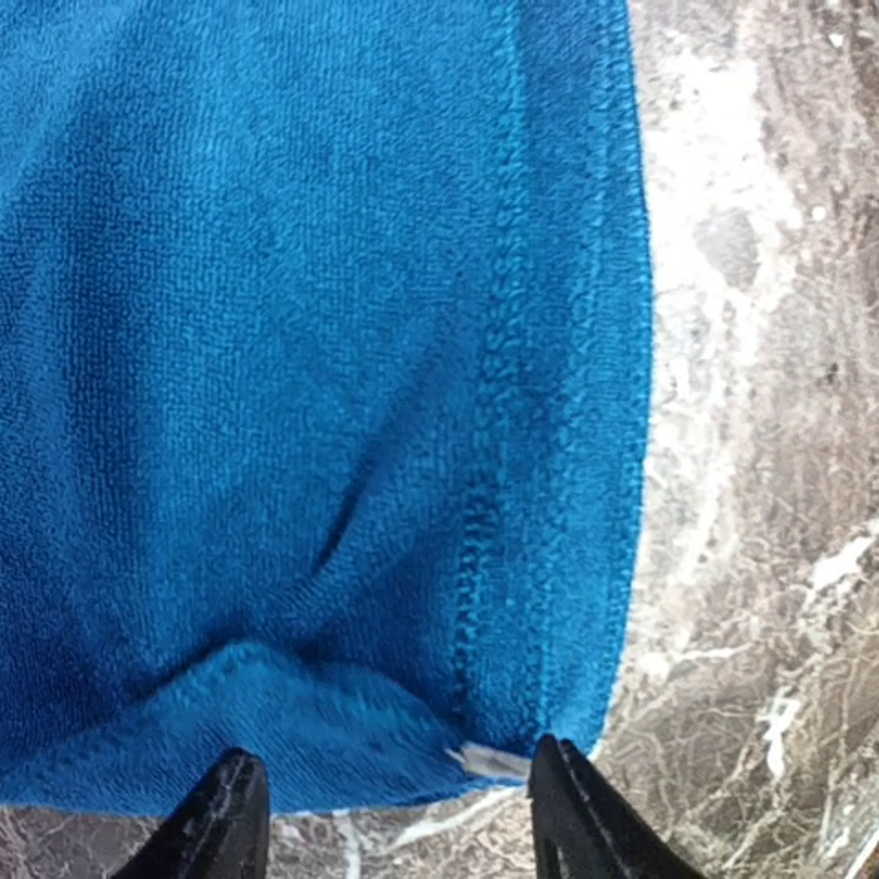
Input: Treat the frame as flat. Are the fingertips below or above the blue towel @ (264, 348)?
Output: below
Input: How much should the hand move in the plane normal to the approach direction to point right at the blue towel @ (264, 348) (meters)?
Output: left: 0.024 m, up: 0.057 m
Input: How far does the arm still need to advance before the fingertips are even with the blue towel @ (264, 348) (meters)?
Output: 0.045 m
